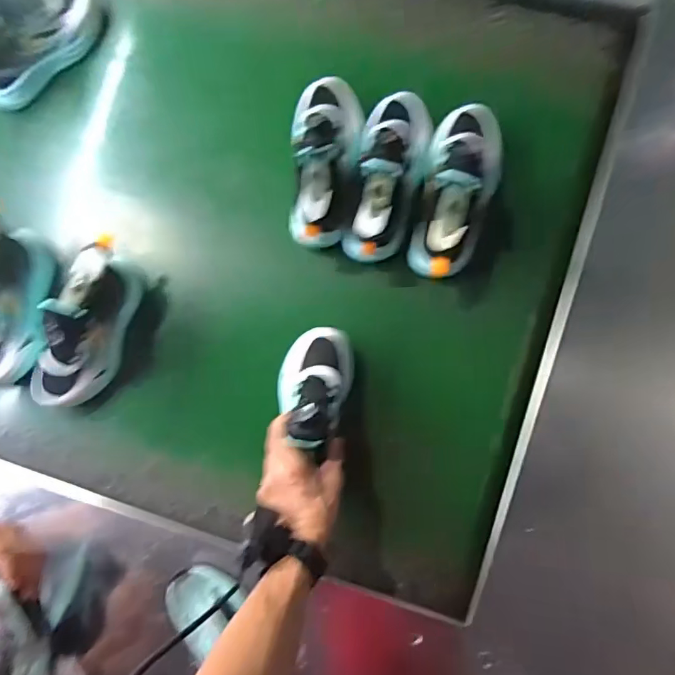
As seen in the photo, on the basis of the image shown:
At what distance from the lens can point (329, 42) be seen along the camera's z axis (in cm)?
74.9

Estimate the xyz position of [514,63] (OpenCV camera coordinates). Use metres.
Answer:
(0.215, -0.330, 0.663)

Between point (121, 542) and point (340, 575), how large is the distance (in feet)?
1.033

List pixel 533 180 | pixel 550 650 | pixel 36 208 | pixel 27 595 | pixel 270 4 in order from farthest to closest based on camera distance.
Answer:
pixel 36 208 > pixel 270 4 > pixel 533 180 > pixel 550 650 > pixel 27 595

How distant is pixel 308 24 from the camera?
74.3 centimetres

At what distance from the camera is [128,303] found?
664 mm

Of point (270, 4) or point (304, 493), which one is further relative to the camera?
point (270, 4)

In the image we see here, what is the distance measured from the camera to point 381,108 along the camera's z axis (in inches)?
26.54

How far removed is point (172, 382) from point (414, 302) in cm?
34.6

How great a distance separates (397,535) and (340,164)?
475mm

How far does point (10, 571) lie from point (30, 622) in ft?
0.238

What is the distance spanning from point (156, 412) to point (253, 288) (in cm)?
21.8

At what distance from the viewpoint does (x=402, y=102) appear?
66.7 cm

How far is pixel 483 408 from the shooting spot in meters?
0.667

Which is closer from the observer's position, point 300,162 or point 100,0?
point 300,162

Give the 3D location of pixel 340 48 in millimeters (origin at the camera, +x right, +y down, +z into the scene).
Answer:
(1, -401, 751)

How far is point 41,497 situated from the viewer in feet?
2.091

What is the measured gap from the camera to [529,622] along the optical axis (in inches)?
22.62

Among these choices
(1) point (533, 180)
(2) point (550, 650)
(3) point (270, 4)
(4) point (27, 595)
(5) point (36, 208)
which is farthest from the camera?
(5) point (36, 208)

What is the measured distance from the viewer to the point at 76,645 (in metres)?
0.621

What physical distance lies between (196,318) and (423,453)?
359 millimetres

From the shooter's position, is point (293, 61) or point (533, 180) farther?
point (293, 61)

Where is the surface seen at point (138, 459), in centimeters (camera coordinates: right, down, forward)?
(-27.2, 16.8, 65.0)
